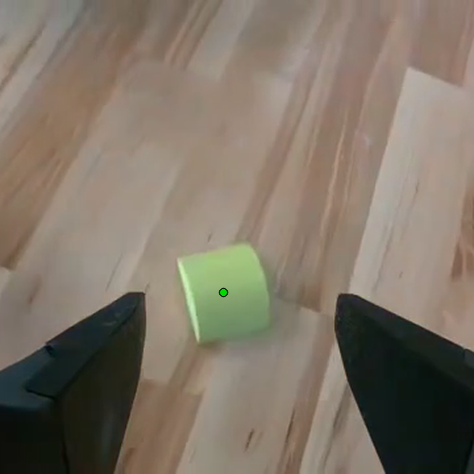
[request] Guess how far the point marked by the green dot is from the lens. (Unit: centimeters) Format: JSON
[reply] {"result_cm": 16.0}
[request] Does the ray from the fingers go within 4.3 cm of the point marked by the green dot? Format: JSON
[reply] {"result": true}
